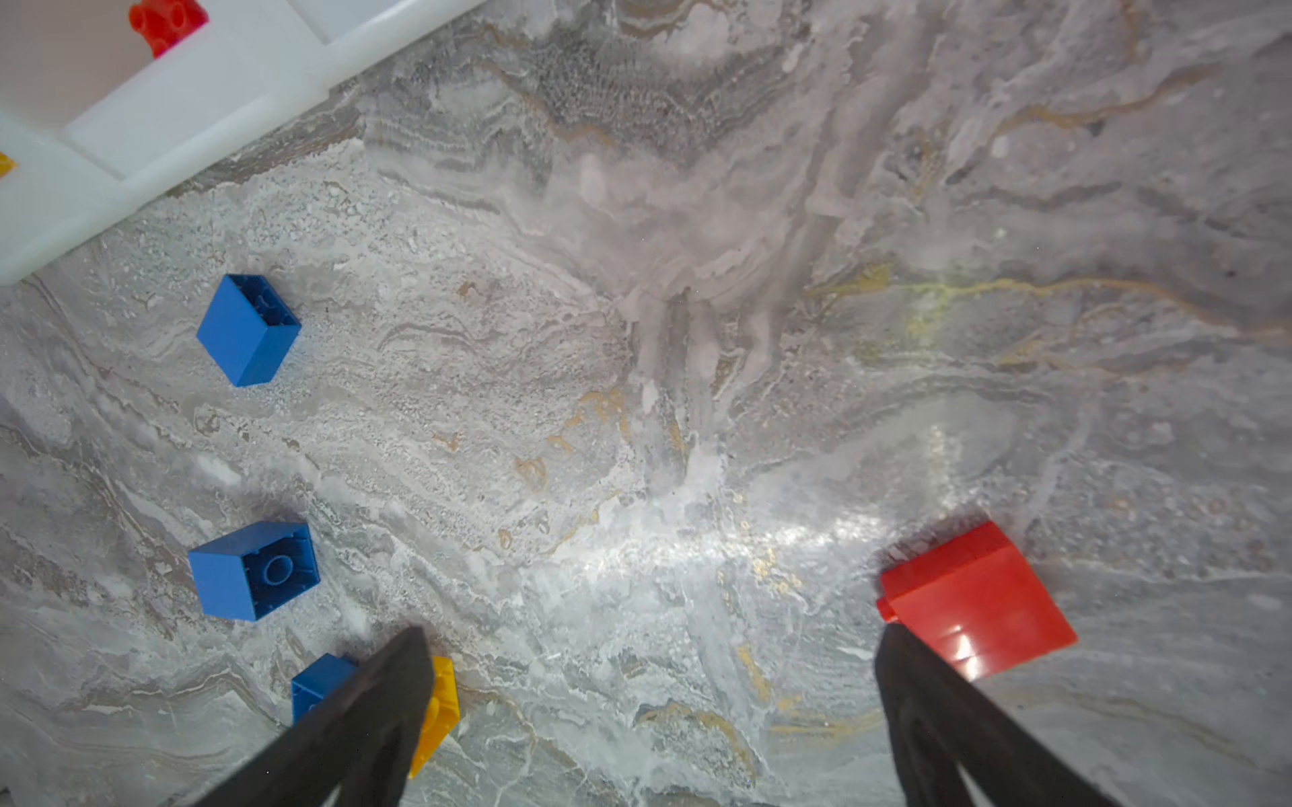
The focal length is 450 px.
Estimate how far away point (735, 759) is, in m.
0.18
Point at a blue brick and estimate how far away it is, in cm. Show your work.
Pixel: (249, 329)
Edge pixels: (211, 357), (282, 301)
Span in the image = √((282 − 211)² + (357 − 301)²) = 90 px
Real span ≈ 4.0 cm
Distance from the camera = focal length × real span / span in the image = 450 × 4.0 / 90 = 20.0 cm
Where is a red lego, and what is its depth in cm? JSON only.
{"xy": [966, 595], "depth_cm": 13.3}
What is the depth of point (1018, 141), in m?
0.12
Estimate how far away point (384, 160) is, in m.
0.18
